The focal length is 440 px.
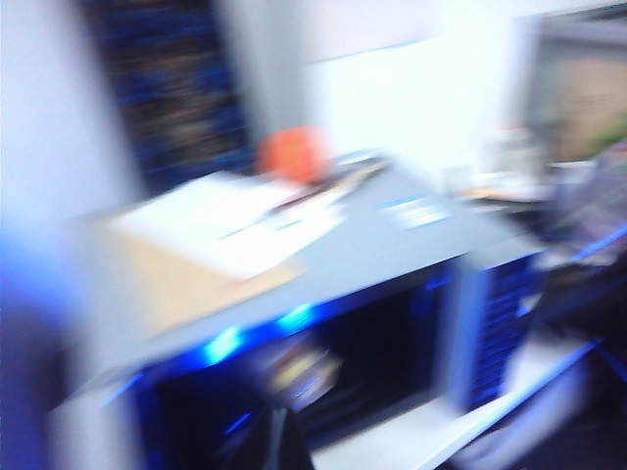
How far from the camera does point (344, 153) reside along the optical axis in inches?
33.36

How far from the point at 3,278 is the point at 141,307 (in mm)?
491

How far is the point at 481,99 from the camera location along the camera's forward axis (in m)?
1.017

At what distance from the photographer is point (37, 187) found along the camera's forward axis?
730 mm

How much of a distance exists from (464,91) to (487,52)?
91mm

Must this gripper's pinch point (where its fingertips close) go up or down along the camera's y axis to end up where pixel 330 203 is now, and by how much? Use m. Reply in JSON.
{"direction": "up", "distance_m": 0.078}

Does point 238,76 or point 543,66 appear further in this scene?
point 543,66

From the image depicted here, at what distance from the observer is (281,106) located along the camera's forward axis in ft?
2.798

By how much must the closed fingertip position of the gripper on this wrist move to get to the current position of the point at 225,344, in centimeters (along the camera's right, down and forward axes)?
(-7.0, 5.1, 27.1)

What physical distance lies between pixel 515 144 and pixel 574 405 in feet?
1.956

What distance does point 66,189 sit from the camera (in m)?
0.748

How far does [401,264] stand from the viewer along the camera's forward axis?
436 mm

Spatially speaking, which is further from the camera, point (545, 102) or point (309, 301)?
point (545, 102)

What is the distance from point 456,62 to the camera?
3.001ft

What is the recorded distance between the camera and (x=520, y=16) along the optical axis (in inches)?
37.96

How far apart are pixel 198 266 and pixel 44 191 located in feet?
1.511

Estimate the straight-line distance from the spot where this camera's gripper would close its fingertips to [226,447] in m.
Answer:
0.381

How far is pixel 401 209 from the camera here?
52.6 cm

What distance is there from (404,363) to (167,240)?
301 mm

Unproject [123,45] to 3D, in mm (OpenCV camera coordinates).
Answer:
(-285, -275, 644)

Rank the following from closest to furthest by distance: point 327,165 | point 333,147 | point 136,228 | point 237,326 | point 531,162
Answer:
point 237,326
point 136,228
point 327,165
point 333,147
point 531,162

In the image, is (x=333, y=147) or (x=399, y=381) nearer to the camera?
(x=399, y=381)

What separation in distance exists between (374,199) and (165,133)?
35.3 centimetres

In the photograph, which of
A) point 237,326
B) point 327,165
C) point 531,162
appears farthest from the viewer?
point 531,162

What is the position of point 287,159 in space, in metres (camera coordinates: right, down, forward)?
(-0.042, -0.093, 0.539)

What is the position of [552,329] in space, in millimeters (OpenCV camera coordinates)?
(372, 151, 723)

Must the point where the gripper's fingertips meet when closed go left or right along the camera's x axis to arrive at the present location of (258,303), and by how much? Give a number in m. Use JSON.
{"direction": "left", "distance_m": 0.047}
